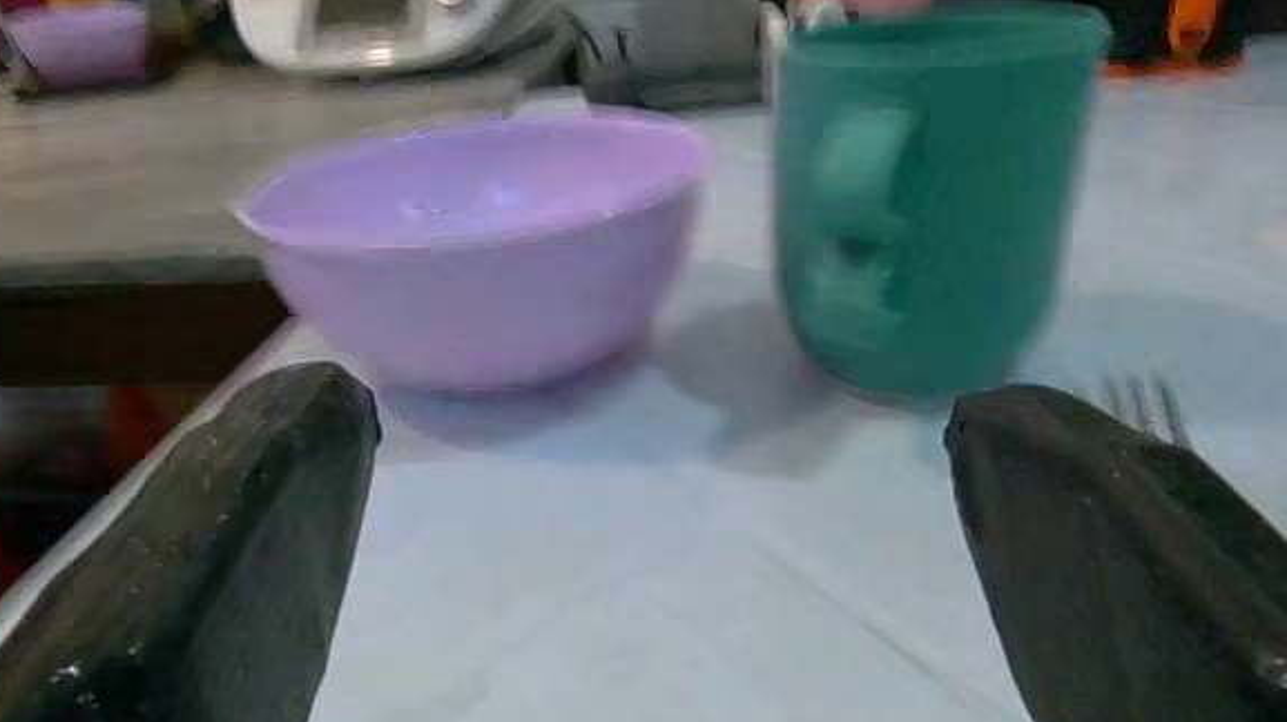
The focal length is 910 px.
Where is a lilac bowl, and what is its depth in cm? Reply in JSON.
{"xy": [487, 255], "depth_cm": 21.6}
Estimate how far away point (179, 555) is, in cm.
6.3
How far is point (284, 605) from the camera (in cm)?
7.5
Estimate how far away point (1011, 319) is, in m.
0.23
